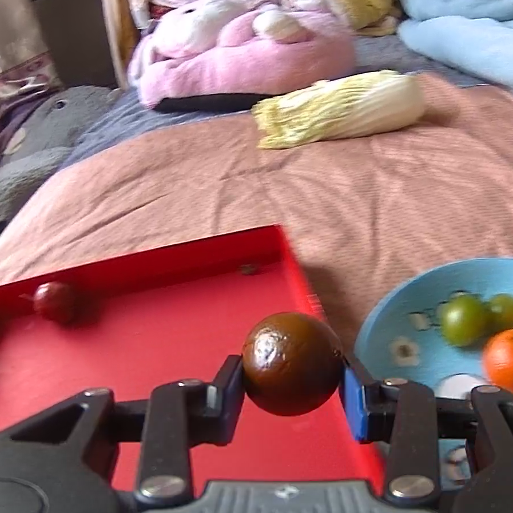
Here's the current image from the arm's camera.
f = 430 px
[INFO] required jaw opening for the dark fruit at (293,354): 1.3 inches.
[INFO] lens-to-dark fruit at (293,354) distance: 5.5 inches.
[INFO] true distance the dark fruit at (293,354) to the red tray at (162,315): 7.4 inches.
